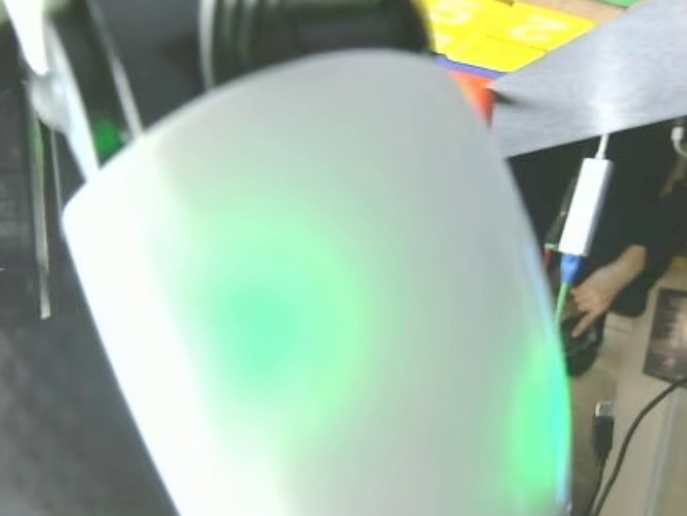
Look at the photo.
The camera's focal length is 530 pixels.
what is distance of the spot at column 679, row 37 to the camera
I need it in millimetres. 263 millimetres
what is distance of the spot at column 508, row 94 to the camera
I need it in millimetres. 399 millimetres
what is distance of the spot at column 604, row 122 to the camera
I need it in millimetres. 437 millimetres
